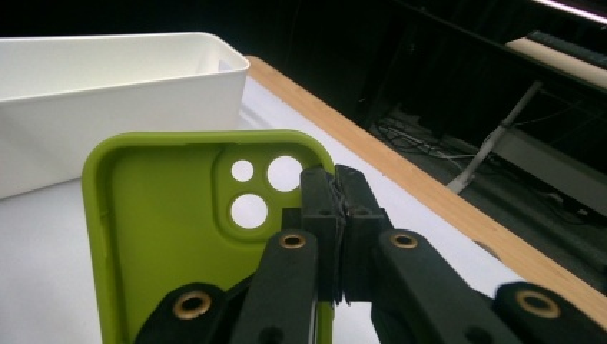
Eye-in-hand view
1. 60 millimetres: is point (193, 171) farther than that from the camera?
Yes.
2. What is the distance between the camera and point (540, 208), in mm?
1678 millimetres from the camera.
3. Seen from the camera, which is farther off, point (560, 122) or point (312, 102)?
Point (560, 122), it's more distant.
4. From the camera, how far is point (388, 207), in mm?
That's 369 millimetres.
